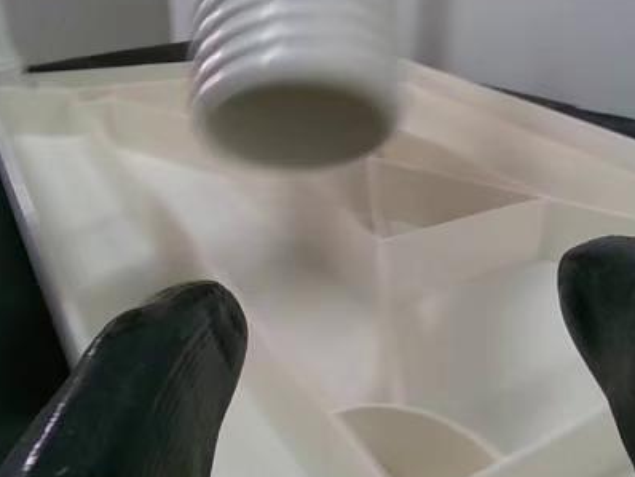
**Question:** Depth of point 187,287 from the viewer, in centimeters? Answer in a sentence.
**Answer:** Measured from the camera, point 187,287 is 9.6 centimeters away.

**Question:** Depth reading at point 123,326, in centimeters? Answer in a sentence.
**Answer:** Point 123,326 lies at roughly 8.2 centimeters from the camera.

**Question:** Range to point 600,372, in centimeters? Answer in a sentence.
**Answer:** Point 600,372 has a depth from the camera of 9.0 centimeters.

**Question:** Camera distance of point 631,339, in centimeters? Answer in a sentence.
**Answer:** From where the picture was taken, point 631,339 is about 7.9 centimeters away.

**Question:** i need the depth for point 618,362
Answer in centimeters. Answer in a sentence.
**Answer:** From the viewpoint of this photo, point 618,362 is 8.3 centimeters away.

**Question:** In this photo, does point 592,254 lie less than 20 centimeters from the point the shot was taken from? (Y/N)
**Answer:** Y

